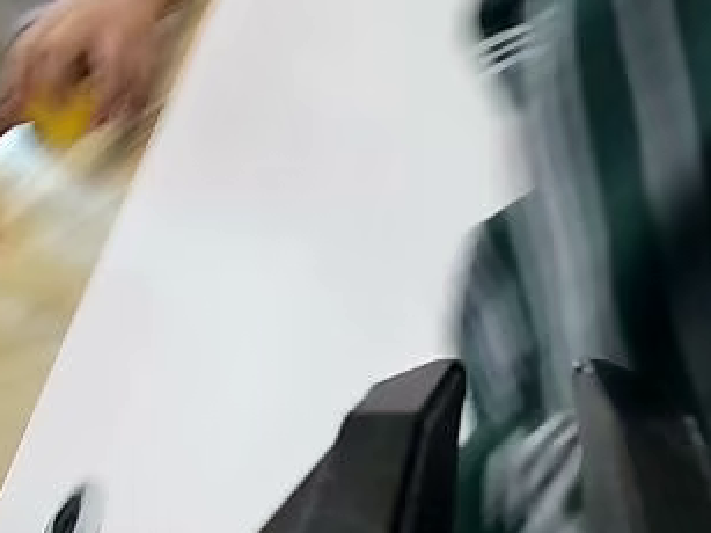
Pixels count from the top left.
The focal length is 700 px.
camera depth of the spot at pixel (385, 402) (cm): 8.1
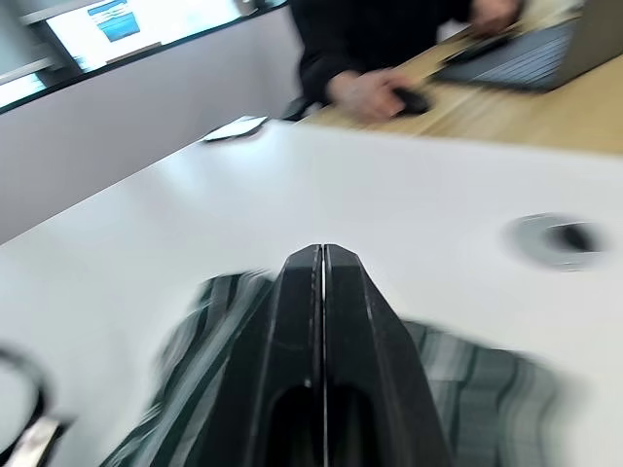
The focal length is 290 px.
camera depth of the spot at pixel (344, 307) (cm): 6.4
